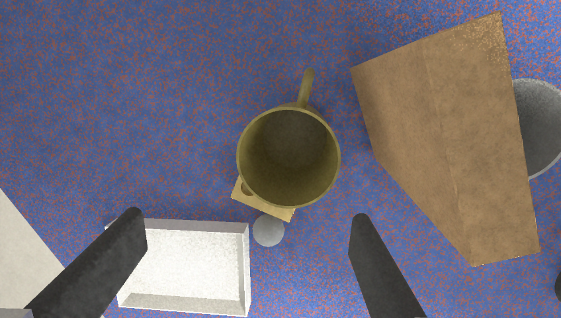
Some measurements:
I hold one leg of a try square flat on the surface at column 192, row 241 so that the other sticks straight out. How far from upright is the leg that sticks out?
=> 0°
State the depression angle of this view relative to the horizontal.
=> 74°
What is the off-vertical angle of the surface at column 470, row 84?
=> 90°
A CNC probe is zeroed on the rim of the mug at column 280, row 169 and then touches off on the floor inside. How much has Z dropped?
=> 12 centimetres
